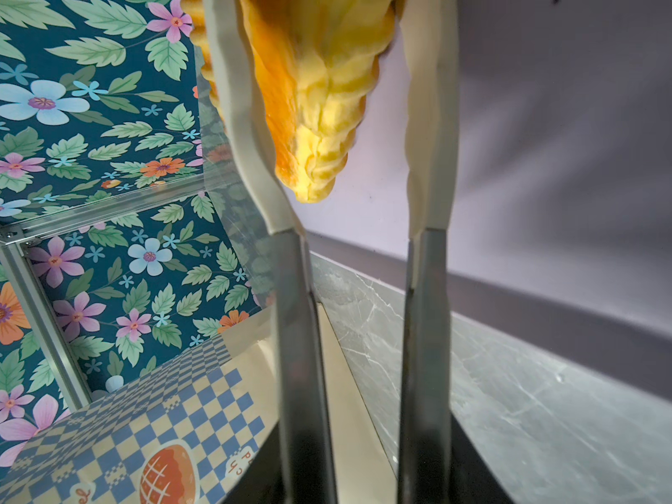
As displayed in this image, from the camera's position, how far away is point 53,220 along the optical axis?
0.679 m

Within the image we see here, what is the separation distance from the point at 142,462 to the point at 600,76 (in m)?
0.343

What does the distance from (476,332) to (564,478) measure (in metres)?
0.071

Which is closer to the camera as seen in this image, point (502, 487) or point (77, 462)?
point (502, 487)

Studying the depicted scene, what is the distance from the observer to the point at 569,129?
0.070 meters

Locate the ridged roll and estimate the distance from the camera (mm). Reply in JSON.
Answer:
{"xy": [314, 109], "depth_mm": 111}

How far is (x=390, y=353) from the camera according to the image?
0.223 m

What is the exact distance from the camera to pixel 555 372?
0.105 m

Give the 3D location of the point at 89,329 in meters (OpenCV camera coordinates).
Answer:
(-0.544, 0.160, 0.700)

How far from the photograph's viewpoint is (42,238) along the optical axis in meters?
0.686

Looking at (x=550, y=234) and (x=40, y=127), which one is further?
(x=40, y=127)

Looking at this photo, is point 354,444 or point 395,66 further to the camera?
point 354,444

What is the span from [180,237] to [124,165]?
0.727ft

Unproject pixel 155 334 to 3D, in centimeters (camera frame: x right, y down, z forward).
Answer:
(-43.1, 18.6, 74.1)

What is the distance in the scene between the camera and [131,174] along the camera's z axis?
0.653m

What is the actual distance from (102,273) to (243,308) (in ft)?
1.053

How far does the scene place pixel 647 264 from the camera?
0.219ft

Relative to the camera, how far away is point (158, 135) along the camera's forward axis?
560 mm
